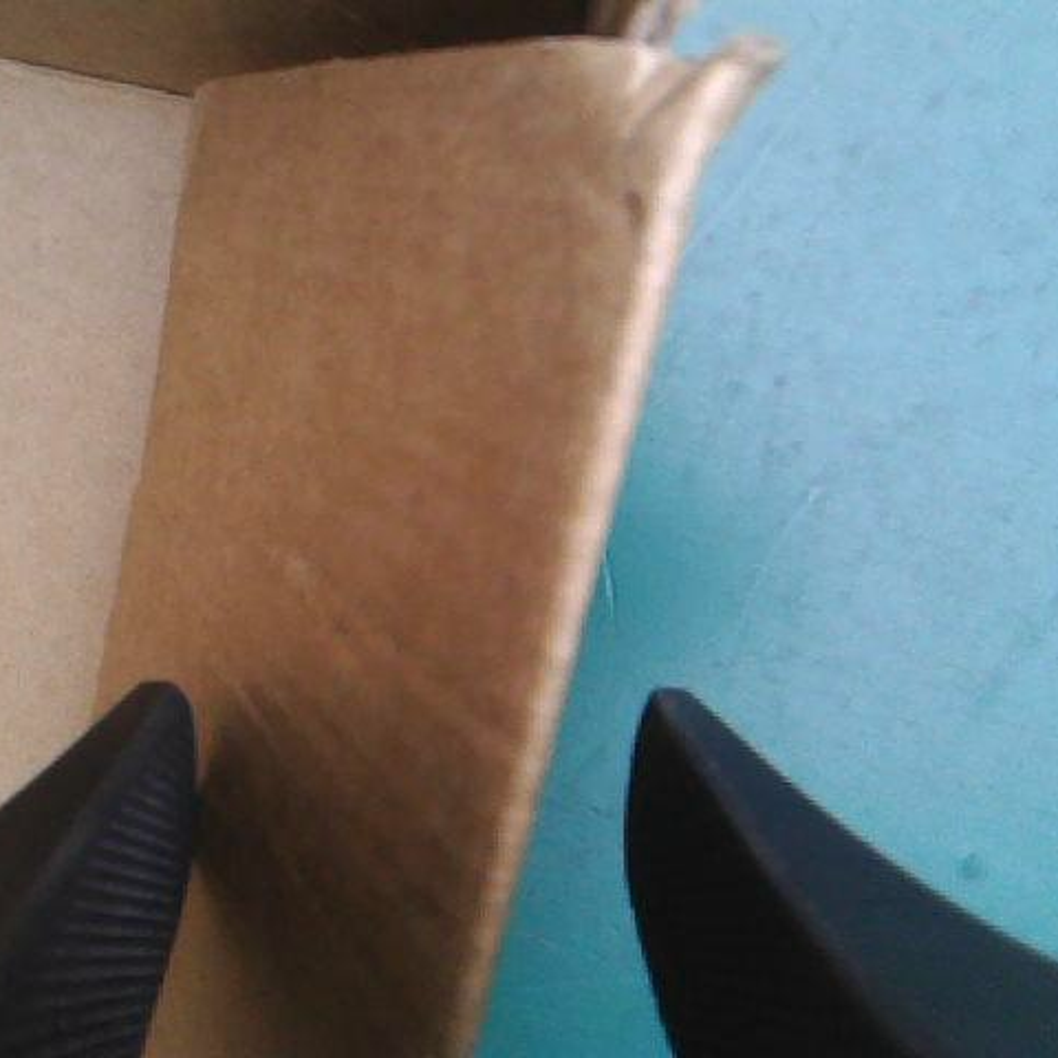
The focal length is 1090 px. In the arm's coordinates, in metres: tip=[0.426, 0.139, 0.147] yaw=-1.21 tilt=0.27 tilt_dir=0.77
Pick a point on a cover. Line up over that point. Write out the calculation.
Cover: pixel (382, 397)
Going straight down, the gripper lands at: (412, 764)
Gap right in the picture ≈ -0.003 m
Gap up in the picture ≈ 0.041 m
Picture right, in the arm's axes = (cos(yaw), sin(yaw)) = (cos(-1.21), sin(-1.21)) = (0.353, -0.936)
Picture up, in the arm's axes = (-sin(yaw), cos(yaw)) = (0.936, 0.353)
Move = gap right · picture right + gap up · picture up = -0.003 · (0.353, -0.936) + 0.041 · (0.936, 0.353) = (0.037, 0.017) m
Goal = tip + move = (0.426, 0.139) + (0.037, 0.017) = (0.463, 0.156) m
Length of the move = √(0.037² + 0.017²) = 0.041 m
Lined up already (within 0.02 m)? 0.041 ≥ 0.02, so no
